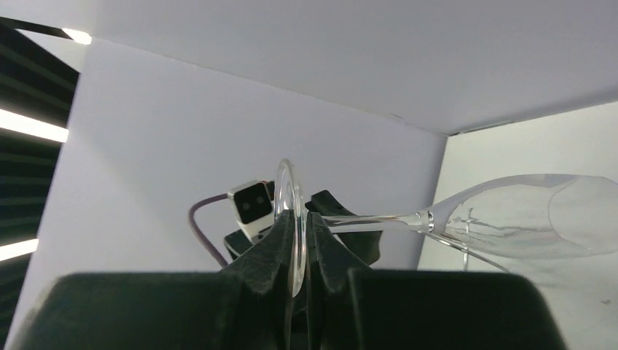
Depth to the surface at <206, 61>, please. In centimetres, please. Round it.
74 cm
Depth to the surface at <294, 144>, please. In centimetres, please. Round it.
81 cm
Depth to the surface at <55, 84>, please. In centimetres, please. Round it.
215 cm
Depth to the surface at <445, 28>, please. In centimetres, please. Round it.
41 cm
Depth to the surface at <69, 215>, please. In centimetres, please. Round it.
73 cm
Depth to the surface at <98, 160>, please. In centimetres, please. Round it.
74 cm
